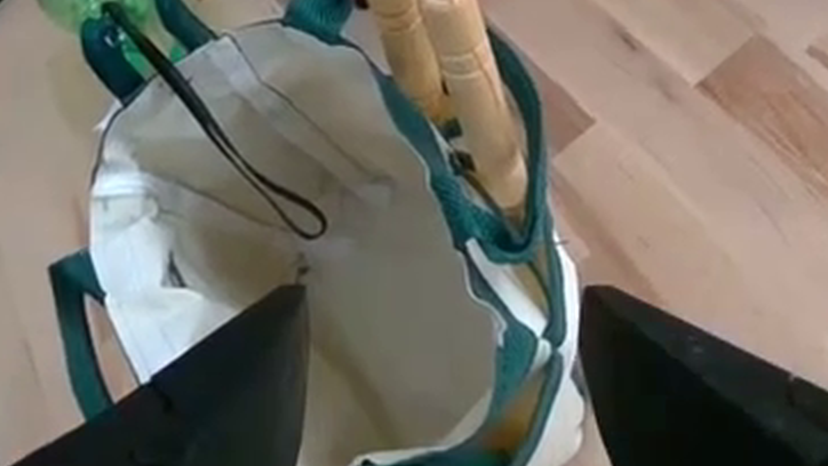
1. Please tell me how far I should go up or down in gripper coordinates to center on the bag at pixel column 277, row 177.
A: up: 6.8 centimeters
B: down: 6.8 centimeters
B
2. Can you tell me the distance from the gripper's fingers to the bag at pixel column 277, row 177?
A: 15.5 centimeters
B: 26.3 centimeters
B
